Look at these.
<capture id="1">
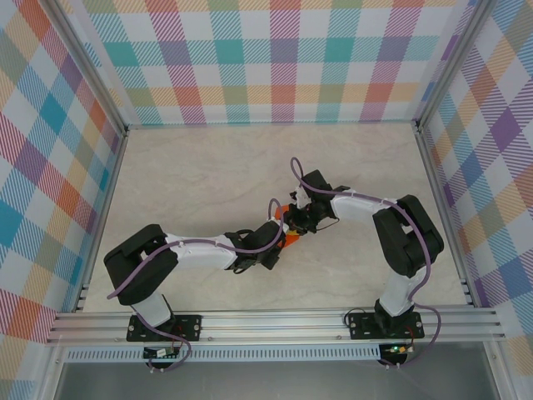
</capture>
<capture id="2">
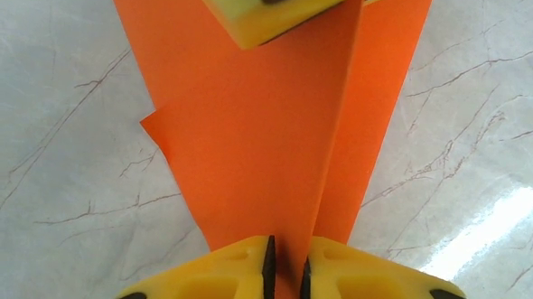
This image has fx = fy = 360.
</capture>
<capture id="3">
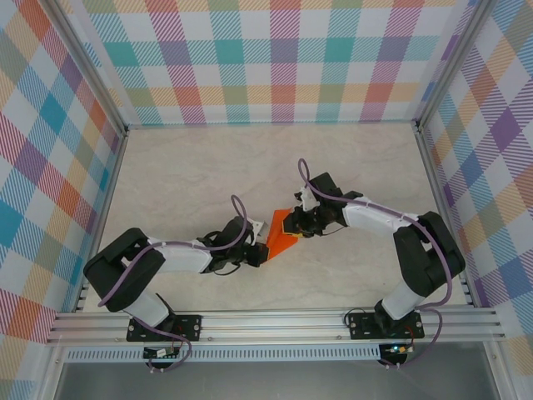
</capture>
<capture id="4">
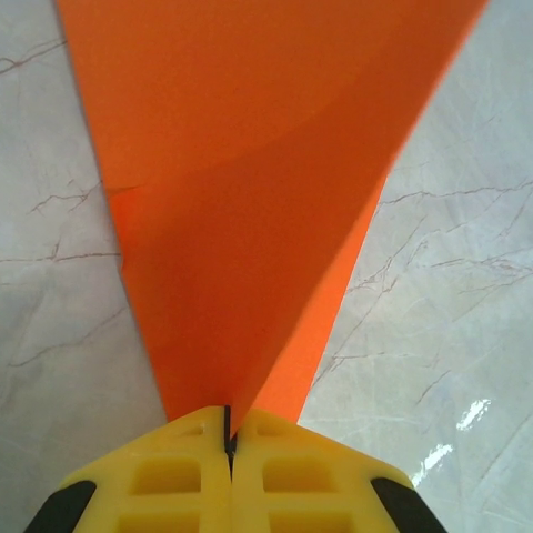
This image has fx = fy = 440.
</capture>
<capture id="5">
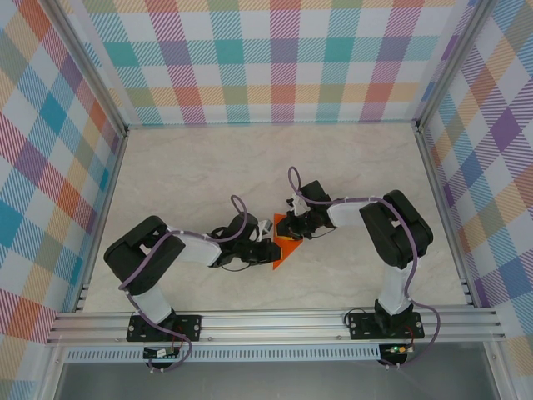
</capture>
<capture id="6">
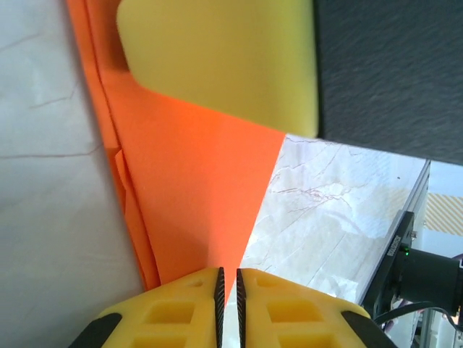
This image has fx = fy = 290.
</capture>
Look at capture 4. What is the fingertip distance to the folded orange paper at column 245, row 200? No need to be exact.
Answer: approximately 51mm
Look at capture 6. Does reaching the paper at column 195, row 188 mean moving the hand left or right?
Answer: left
